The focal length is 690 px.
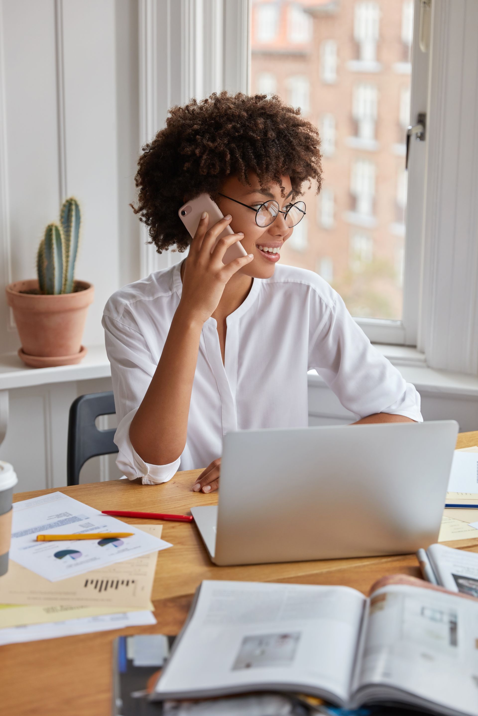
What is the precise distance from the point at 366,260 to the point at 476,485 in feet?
4.36

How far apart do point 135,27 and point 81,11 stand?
0.18 m

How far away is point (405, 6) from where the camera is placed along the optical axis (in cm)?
223

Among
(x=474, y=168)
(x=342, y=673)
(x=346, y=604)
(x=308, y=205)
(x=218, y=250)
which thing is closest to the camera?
(x=342, y=673)

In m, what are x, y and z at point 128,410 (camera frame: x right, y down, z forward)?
(-0.23, 0.11, 1.44)

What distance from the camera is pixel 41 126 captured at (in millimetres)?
2207

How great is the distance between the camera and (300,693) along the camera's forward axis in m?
0.64

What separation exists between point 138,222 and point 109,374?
560 millimetres

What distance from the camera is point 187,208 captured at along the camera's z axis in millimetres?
1511

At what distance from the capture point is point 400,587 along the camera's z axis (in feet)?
2.63

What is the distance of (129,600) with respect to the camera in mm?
872

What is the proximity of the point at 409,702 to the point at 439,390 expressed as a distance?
1605 mm

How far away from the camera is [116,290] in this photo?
2.50 metres

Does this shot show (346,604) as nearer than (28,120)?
Yes

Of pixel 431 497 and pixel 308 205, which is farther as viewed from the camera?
pixel 308 205

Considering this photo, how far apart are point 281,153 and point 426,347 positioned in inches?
43.2

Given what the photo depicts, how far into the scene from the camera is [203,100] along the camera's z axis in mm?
1568

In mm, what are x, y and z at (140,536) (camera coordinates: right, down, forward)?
(-150, 274, 1049)

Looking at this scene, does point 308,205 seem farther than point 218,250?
Yes

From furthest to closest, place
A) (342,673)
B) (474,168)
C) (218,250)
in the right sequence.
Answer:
(474,168) > (218,250) > (342,673)

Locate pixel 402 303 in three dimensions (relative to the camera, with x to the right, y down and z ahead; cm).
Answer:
(58, -19, 245)

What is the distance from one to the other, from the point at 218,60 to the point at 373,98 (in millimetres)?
549

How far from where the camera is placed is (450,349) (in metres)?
2.25
